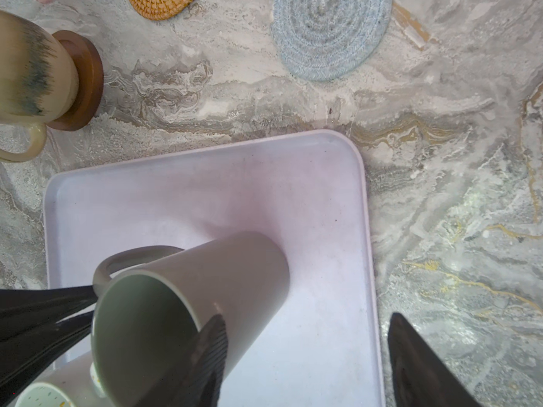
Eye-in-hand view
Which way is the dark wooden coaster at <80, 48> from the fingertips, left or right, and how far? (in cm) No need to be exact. 26 centimeters left to line up with the dark wooden coaster at <80, 48>.
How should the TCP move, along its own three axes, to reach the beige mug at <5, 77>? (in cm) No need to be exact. Using the gripper's own axes, the move from the fingertips to the beige mug at <5, 77> is 27 centimeters left, 6 centimeters up and 18 centimeters forward.
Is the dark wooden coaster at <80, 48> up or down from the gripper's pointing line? In the gripper frame, pointing straight at the dark wooden coaster at <80, 48> requires the gripper to move up.
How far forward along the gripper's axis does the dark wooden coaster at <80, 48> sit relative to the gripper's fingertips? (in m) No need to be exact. Still 0.27 meters.
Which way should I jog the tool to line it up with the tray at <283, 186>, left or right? Hmm, left.
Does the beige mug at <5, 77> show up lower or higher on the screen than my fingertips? In the image, the beige mug at <5, 77> appears higher than the fingertips.
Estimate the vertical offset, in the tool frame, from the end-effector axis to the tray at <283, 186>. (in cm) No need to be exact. For the arm to point straight at the tray at <283, 186>, its up/down shift in gripper coordinates is 2 centimeters down.
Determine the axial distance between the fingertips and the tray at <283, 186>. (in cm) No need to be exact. That'd be 15 centimeters.
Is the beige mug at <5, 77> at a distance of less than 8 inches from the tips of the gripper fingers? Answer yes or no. No.
